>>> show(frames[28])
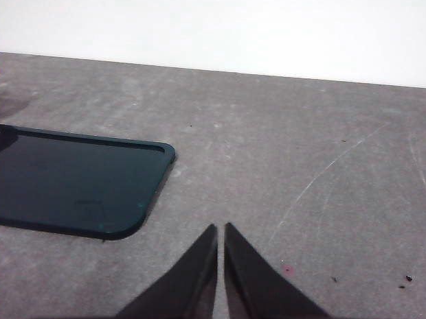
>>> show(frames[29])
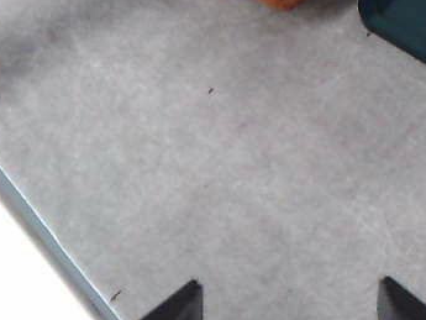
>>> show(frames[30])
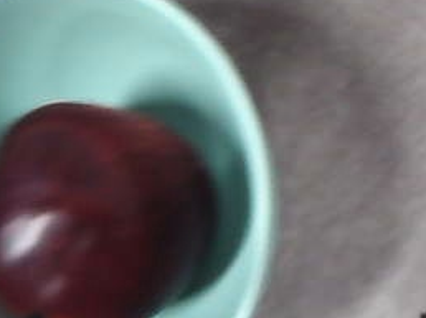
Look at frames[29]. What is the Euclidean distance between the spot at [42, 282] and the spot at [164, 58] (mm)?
187
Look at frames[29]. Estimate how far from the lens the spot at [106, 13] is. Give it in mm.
497
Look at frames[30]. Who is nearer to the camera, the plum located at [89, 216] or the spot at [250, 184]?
plum located at [89, 216]
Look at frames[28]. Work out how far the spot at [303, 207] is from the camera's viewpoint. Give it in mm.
318
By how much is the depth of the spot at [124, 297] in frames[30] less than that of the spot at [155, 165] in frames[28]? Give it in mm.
186
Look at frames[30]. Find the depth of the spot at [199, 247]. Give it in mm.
203
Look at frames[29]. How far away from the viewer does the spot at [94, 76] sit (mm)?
468
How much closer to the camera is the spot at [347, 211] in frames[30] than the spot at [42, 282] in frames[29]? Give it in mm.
185
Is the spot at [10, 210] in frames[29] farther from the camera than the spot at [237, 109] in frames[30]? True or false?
true
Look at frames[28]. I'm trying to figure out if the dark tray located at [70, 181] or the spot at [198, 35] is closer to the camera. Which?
dark tray located at [70, 181]
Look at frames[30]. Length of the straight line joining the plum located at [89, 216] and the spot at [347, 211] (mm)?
76
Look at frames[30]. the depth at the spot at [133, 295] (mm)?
185
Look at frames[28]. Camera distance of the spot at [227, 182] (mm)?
348
